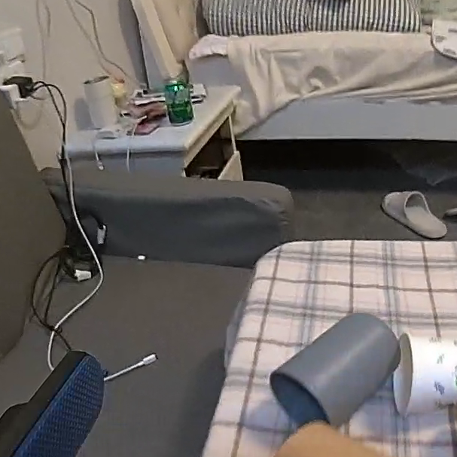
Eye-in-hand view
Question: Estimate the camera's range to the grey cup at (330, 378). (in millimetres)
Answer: 348 mm or so.

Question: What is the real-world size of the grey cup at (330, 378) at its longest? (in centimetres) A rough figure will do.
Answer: I'd put the grey cup at (330, 378) at 11 cm.

